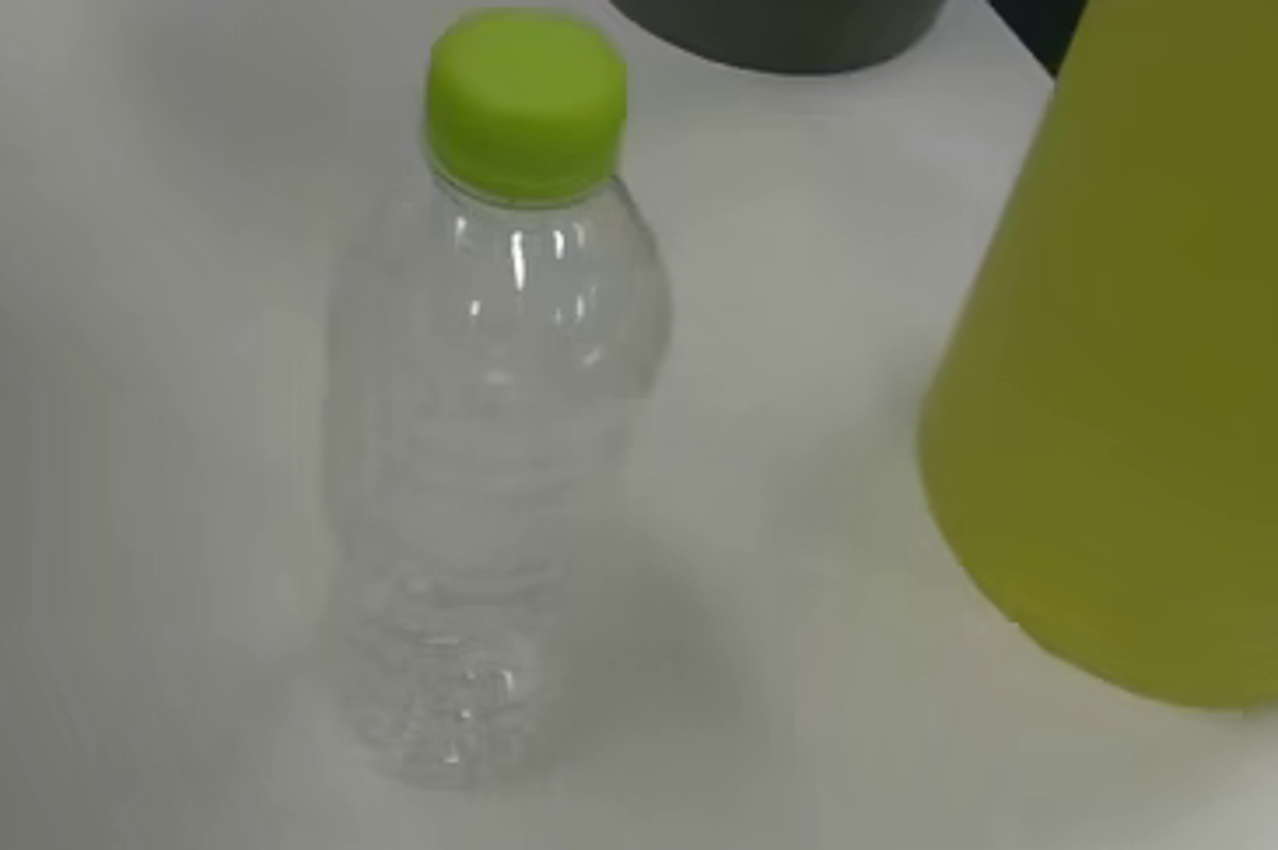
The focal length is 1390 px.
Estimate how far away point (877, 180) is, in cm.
51.1
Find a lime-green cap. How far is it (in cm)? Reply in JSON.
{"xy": [505, 106], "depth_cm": 20.3}
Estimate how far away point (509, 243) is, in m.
0.219
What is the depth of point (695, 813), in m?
0.377
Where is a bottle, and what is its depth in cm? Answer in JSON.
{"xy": [495, 355], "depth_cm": 23.0}
